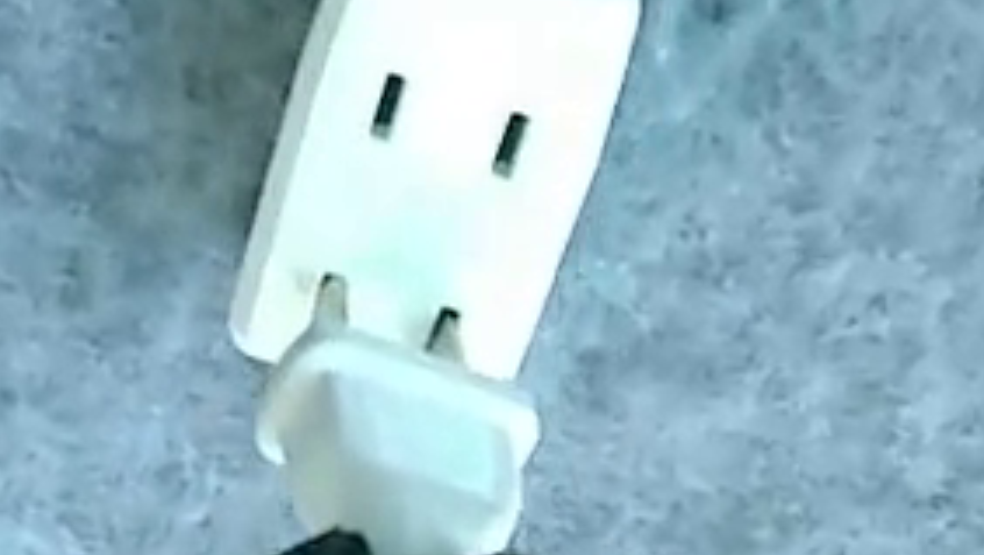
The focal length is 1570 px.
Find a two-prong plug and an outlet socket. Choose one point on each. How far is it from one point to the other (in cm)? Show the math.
Two-prong plug: pixel (399, 448), depth ~ 13.3 cm
Outlet socket: pixel (437, 148), depth ~ 14.6 cm
Gap across the image ~ 2.7 cm
Depth gap = 14.6 - 13.3 = 1.3 cm
Distance = sqrt(gap across the image**2 + depth gap**2) = sqrt(2.7**2 + 1.3**2) = 3.0 cm
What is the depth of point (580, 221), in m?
0.17
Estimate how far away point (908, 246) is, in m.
0.17
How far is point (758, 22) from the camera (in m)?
0.16
